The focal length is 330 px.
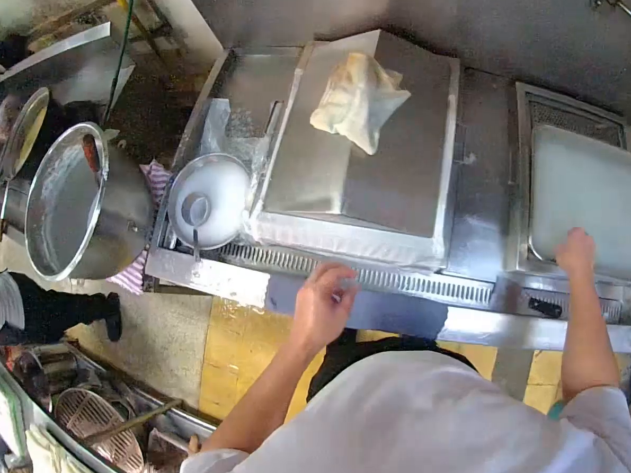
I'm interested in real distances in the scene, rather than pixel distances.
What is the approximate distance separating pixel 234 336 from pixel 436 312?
3.808 ft

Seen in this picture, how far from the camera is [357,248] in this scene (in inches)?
26.60

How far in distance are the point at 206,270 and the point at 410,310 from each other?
485 millimetres

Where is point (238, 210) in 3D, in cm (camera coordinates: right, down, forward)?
(-19.0, -6.3, 78.4)

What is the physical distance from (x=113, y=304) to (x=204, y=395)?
863 millimetres

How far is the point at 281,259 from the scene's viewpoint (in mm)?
775

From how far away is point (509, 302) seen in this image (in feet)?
2.180

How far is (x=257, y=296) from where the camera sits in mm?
719

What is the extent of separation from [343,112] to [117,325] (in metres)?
1.919

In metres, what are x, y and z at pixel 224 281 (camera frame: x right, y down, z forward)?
(-0.217, 0.104, 0.748)

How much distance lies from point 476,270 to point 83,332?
7.228 feet

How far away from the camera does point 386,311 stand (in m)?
0.680

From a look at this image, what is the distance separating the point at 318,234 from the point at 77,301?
6.895 feet

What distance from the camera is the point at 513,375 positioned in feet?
3.788

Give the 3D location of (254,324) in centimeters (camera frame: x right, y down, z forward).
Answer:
(-30.5, 42.2, 153.1)

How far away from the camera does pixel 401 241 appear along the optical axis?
628mm

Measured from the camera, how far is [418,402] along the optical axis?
0.937 feet

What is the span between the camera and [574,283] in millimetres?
413
